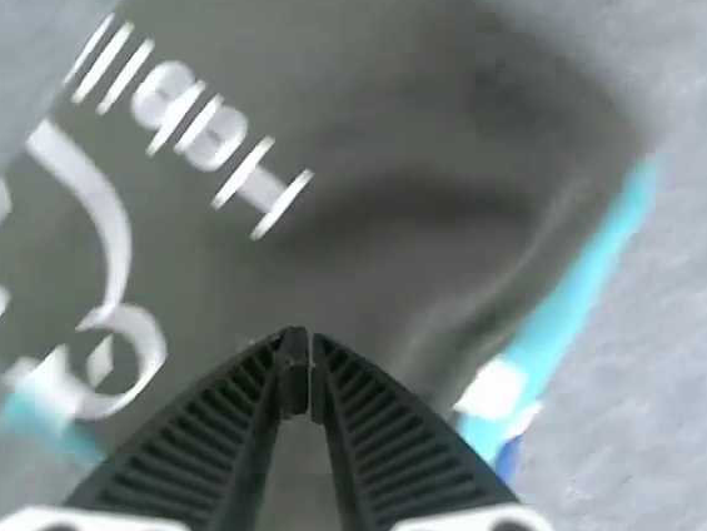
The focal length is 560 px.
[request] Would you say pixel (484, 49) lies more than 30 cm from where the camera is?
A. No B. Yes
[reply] A
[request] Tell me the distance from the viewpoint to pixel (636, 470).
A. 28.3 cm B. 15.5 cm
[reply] A
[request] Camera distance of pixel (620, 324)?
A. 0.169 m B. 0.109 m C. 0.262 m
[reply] C
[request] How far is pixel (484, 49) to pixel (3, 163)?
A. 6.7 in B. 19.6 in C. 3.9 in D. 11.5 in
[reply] A
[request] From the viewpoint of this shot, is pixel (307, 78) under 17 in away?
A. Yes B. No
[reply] A
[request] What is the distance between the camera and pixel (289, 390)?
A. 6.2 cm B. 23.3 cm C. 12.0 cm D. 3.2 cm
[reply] C
